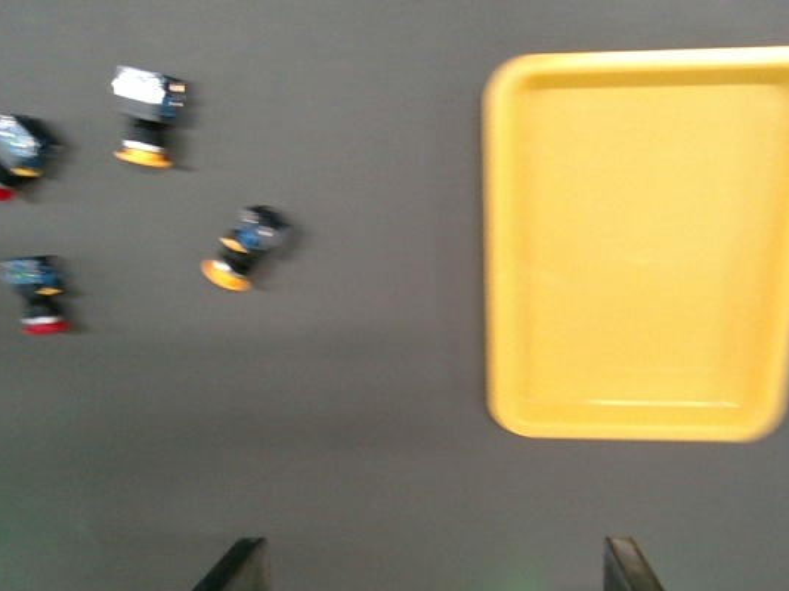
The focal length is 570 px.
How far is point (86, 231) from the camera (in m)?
0.555
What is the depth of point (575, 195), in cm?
49.5
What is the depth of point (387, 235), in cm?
52.7
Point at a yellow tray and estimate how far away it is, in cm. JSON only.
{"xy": [658, 178], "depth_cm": 48.4}
